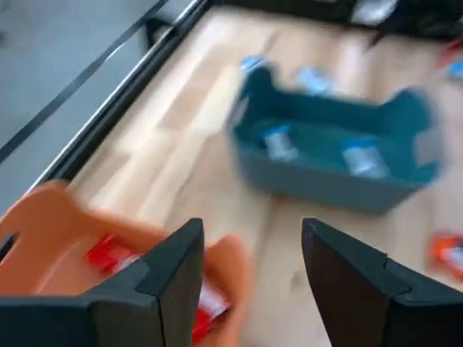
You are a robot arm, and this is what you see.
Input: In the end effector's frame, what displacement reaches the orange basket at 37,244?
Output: left by 179 millimetres, down by 96 millimetres and forward by 143 millimetres
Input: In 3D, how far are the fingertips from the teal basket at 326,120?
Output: 322 millimetres
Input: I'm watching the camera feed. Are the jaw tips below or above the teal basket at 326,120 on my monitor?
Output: below
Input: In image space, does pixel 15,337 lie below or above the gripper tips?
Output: below
